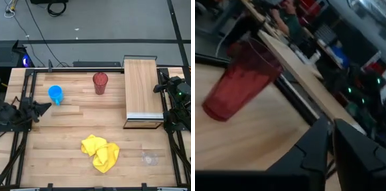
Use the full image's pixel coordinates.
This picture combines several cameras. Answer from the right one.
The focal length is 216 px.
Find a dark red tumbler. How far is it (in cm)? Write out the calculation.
Location: (241, 80)
Opposite edges: (202, 106), (268, 50)
Size in the image = √((268 - 202)² + (106 - 50)²) = 87 px
Real size ≈ 16.9 cm
Distance = focal length × real size / size in the image = 216 × 16.9 / 87 = 42.0 cm
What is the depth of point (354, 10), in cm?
435.1
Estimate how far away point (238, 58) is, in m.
0.390
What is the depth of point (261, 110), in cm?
60.0
